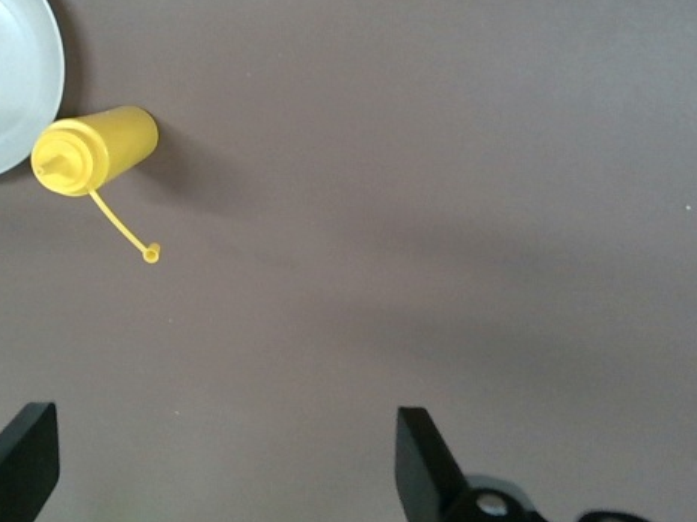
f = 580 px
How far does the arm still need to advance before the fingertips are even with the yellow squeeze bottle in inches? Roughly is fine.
7 in.
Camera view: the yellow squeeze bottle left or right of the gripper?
Left.
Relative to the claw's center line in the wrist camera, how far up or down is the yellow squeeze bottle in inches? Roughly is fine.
Up by 3 in.
